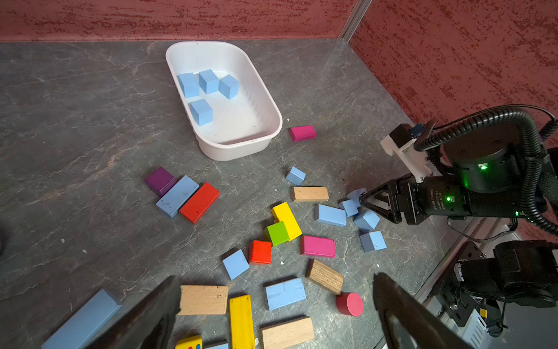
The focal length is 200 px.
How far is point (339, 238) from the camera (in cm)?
37.9
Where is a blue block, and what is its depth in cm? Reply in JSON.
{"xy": [184, 188], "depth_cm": 31.3}
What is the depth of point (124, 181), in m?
0.30
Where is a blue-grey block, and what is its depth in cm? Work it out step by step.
Pixel: (285, 293)
Edges: (267, 298), (304, 288)
Span in pixels = sqrt((304 - 267)^2 + (298 - 288)^2) = 38 px
Real span ≈ 5.8 cm
Depth = focal length * real span / span in pixels = 200 * 5.8 / 38 = 30.5 cm
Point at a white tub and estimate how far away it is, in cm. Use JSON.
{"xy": [243, 128], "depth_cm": 41.9}
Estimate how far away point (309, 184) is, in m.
0.41
